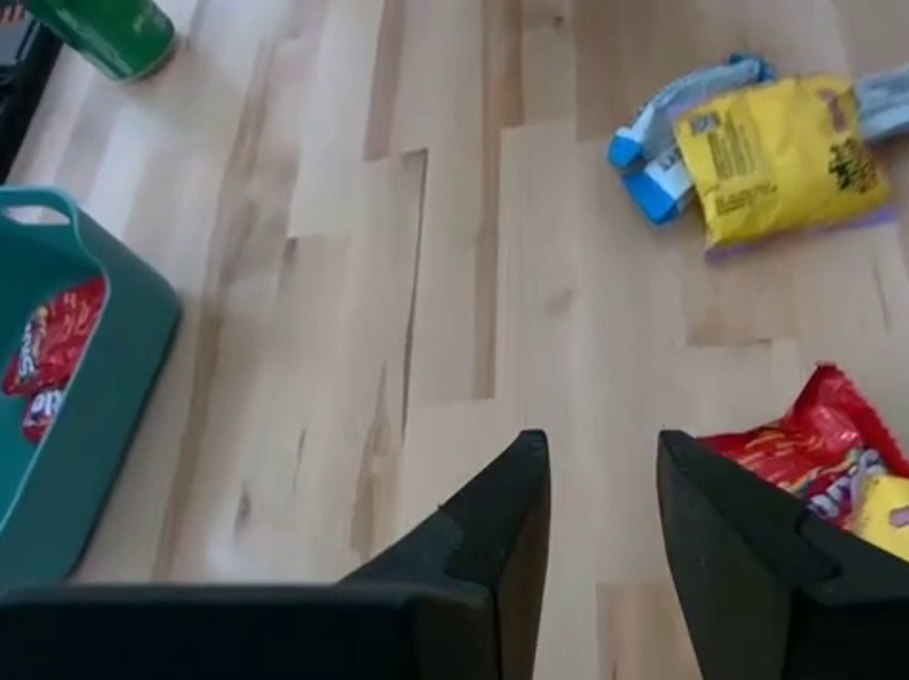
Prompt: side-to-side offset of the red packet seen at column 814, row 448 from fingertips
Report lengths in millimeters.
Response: 83 mm to the right

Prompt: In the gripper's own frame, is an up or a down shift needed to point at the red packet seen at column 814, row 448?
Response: down

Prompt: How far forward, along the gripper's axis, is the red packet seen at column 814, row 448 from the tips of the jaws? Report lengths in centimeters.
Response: 9.5 cm

